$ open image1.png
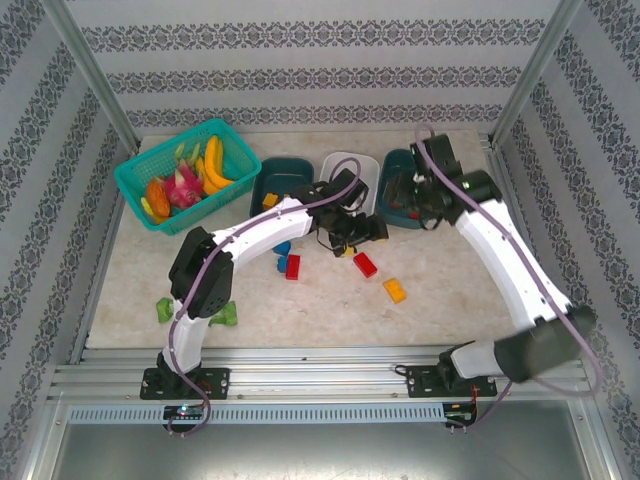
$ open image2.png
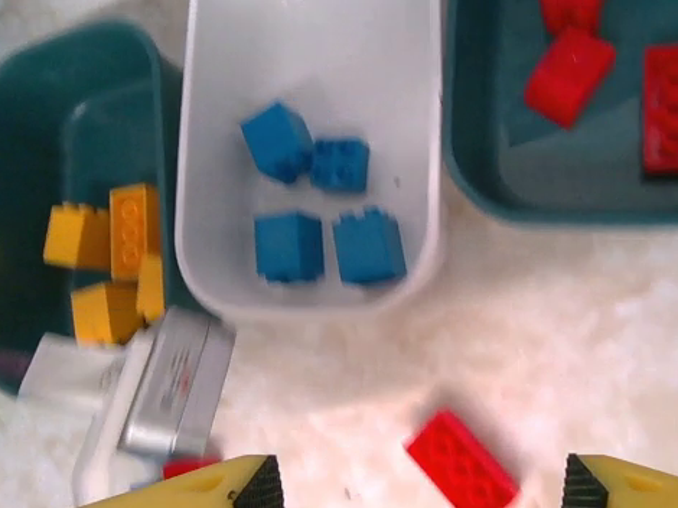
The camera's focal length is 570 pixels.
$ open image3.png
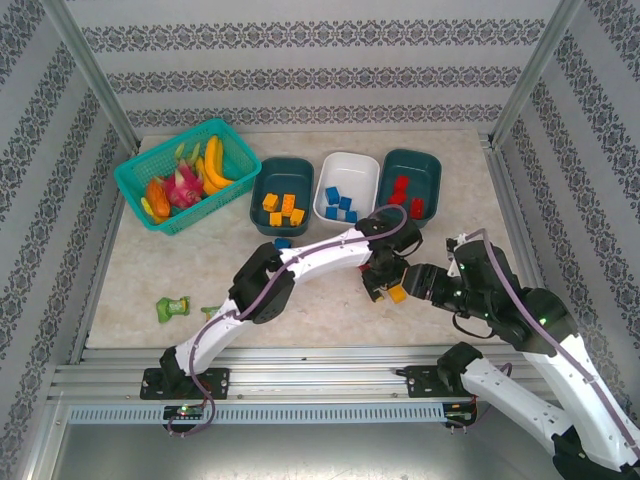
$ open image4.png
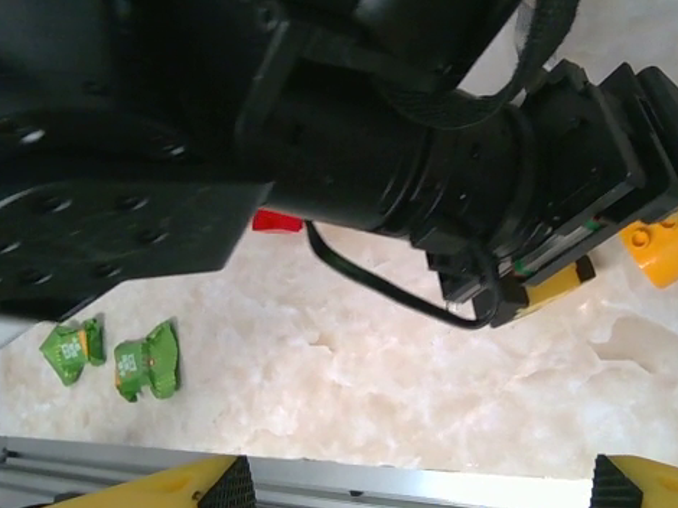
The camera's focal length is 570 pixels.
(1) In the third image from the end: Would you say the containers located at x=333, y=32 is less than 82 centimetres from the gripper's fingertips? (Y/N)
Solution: Y
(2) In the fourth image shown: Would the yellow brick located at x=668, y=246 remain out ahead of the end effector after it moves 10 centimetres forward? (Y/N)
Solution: Y
